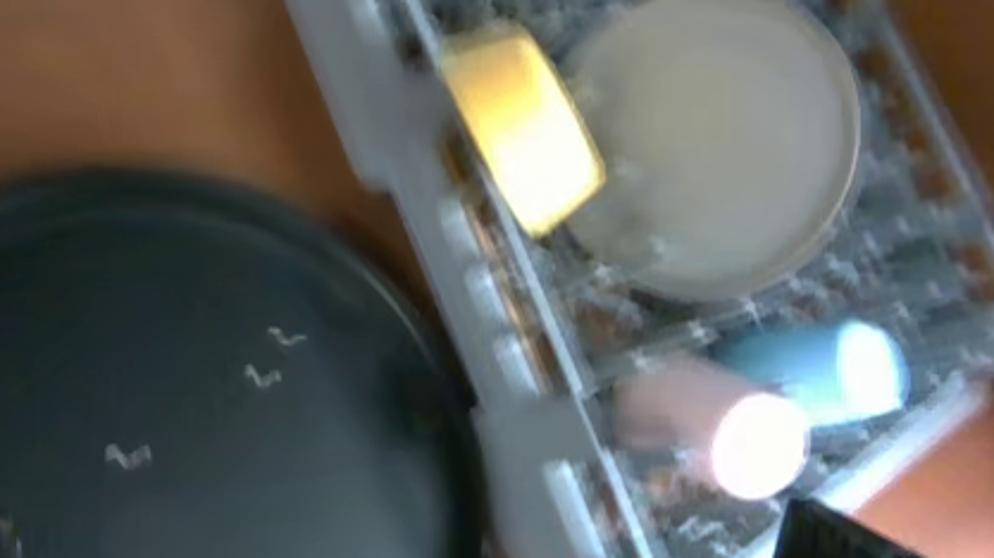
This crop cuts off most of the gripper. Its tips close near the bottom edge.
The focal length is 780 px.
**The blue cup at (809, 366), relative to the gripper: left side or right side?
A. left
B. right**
B

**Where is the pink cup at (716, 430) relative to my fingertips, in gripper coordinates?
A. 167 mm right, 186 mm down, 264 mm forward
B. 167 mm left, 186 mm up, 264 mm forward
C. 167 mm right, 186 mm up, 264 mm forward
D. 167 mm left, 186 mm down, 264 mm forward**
A

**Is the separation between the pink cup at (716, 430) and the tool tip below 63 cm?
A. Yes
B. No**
A

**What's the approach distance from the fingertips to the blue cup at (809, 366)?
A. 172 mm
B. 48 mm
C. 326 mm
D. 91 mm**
C

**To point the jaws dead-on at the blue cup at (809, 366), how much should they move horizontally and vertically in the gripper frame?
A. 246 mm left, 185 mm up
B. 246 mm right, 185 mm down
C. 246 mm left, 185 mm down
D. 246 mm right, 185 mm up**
B

